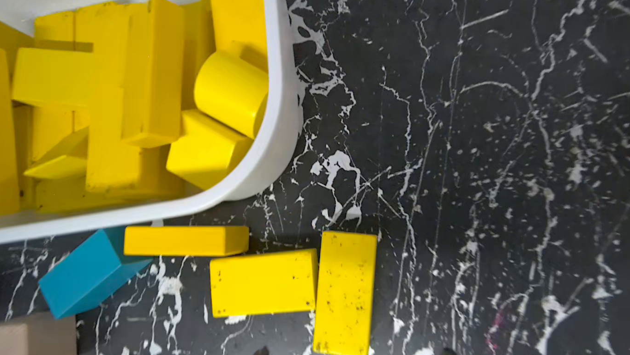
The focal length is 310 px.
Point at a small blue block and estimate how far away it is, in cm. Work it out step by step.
Position in the image: (96, 269)
Endpoints: (49, 308), (123, 247)
Span in pixels = sqrt((123 - 49)^2 + (308 - 247)^2) = 96 px
Actual span: about 5.3 cm
Distance from the camera = focal length * actual span / span in pixels = 310 * 5.3 / 96 = 17.1 cm
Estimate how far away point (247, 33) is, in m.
0.16
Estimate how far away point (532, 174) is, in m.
0.17
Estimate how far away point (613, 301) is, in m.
0.16
